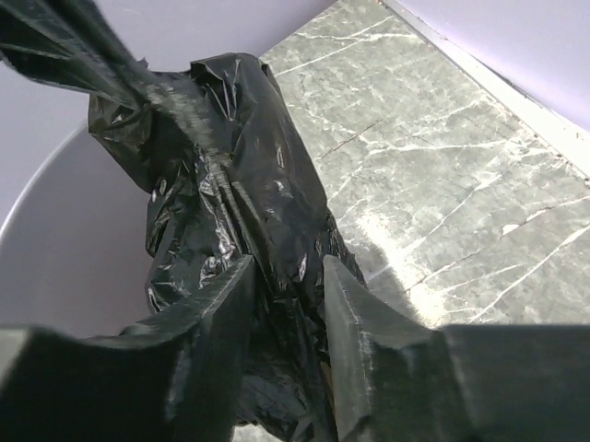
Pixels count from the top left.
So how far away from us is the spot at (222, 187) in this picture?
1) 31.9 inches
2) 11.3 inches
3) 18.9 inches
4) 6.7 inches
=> 4) 6.7 inches
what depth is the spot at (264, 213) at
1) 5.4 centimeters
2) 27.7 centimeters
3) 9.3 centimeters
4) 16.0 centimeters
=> 4) 16.0 centimeters
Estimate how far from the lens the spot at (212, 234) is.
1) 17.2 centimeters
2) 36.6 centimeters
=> 1) 17.2 centimeters
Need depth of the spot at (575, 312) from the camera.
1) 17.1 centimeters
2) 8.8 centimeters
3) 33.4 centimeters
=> 3) 33.4 centimeters
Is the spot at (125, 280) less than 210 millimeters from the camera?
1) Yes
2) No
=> 2) No
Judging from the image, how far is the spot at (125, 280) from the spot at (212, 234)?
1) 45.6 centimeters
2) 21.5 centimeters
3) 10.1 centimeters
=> 2) 21.5 centimeters
